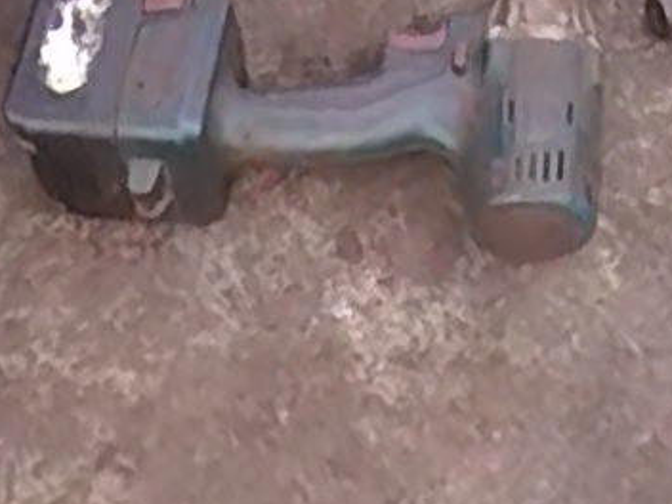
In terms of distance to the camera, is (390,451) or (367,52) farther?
(367,52)

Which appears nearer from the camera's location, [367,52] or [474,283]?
[474,283]

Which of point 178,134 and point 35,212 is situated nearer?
point 178,134

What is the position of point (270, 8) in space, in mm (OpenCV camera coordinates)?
(-33, -123, 612)

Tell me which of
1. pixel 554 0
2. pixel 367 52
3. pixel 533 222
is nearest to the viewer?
pixel 533 222

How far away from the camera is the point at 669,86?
0.563 meters

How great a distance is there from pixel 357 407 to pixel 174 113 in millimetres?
141

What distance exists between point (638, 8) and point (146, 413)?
0.993 feet

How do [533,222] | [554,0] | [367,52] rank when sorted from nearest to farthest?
[533,222], [554,0], [367,52]

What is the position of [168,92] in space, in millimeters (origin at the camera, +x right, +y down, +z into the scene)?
(-67, -64, 494)

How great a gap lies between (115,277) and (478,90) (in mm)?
180

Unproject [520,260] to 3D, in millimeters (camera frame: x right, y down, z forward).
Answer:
(78, 4, 505)

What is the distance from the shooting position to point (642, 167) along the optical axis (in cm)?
54.1

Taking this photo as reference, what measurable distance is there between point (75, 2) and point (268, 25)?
0.117 meters

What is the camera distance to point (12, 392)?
522mm

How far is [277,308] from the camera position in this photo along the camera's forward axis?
0.527m

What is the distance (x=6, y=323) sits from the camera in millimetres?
537

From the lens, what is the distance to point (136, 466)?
0.500 m

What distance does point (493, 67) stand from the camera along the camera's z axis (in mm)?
511

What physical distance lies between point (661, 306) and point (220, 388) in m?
0.189

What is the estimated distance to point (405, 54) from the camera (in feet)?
1.724

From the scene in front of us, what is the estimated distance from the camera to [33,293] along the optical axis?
0.542 metres

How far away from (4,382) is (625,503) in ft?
0.859
